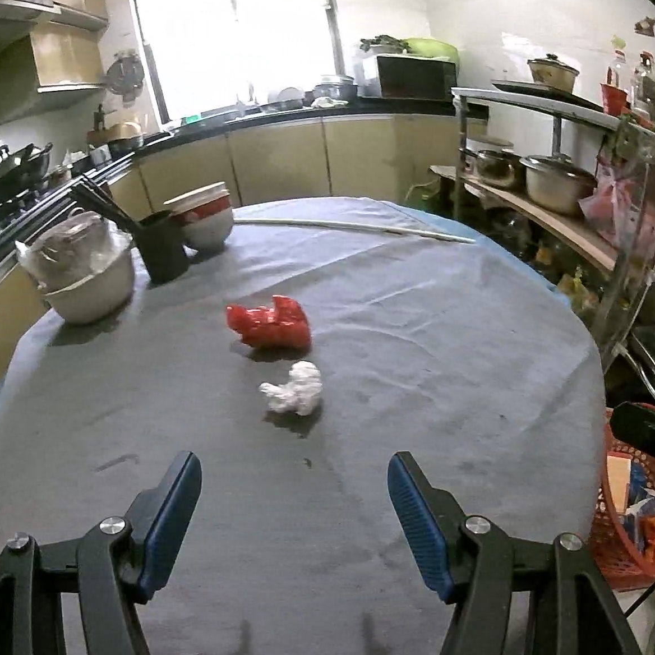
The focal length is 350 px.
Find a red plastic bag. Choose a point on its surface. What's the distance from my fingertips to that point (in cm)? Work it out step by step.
Where the fingertips would meet: pixel (291, 458), depth ≈ 13.1 cm
Red plastic bag: pixel (281, 326), depth ≈ 34.7 cm
Forward = object depth − fingertip depth = 34.7 − 13.1 = 21.6 cm
Right of the fingertips ≈ -1.0 cm
Down from the fingertips ≈ -7.8 cm
Straight-line distance = √(forward² + right² + down²) = √(21.6² + (-1.0)² + (-7.8)²) = 23.0 cm
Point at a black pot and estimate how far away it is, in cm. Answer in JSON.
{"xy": [29, 162], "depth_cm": 74.9}
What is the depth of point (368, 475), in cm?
25.5
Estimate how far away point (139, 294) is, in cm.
51.9
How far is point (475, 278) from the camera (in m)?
0.42
